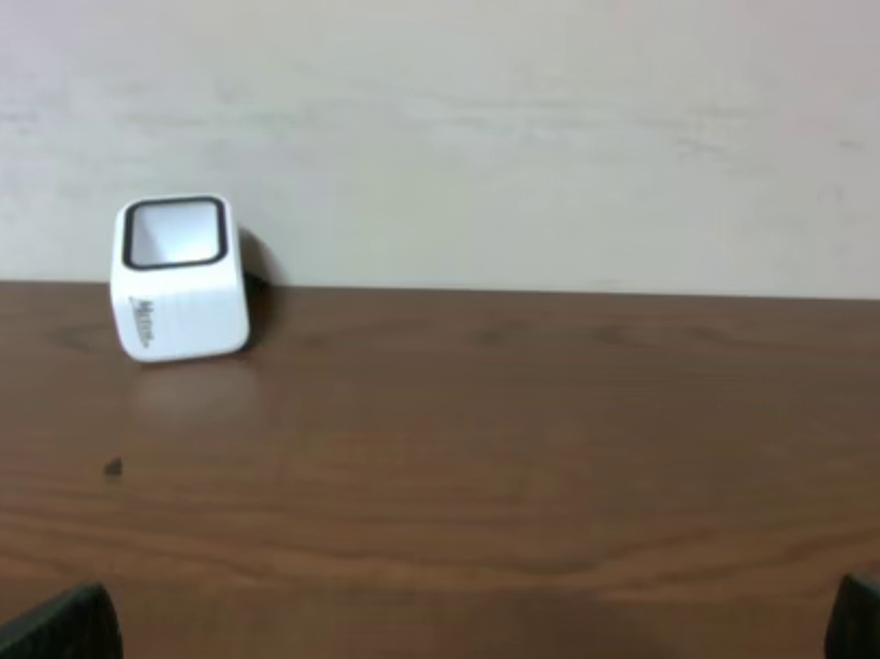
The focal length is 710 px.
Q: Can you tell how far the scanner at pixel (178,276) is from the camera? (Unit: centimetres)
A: About 47.4 cm
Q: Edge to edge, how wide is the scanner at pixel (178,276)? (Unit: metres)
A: About 0.084 m
